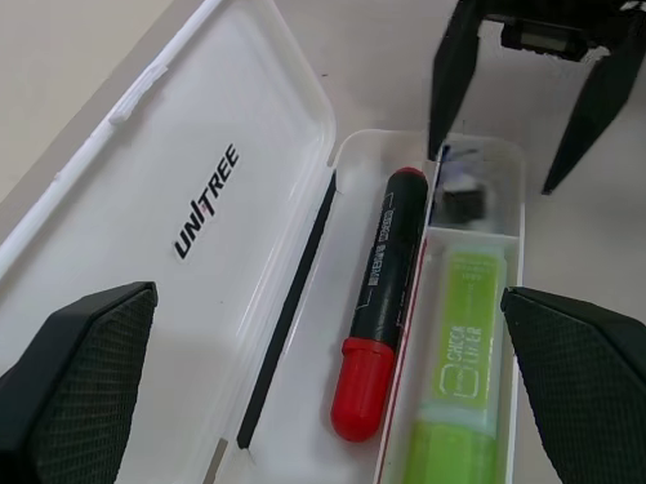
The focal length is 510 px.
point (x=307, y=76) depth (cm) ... 25.1
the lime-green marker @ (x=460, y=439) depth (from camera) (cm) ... 16.0
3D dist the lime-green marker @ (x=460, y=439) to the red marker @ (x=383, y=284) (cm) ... 6.5
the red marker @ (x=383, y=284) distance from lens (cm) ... 20.2
